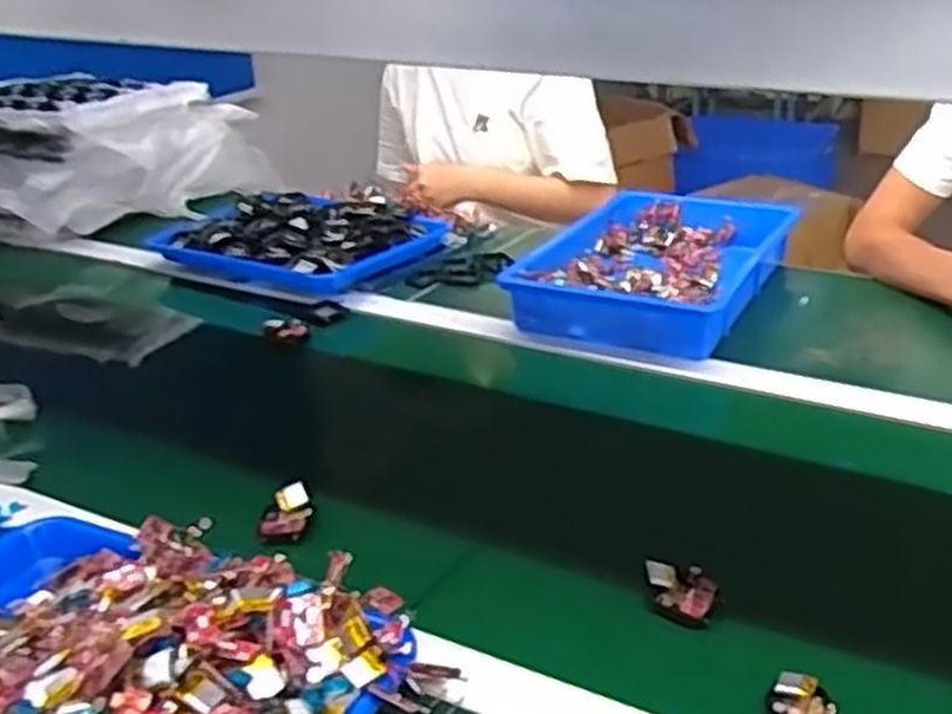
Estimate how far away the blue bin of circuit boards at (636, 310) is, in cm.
111.8
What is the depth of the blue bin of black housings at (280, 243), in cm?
117.3
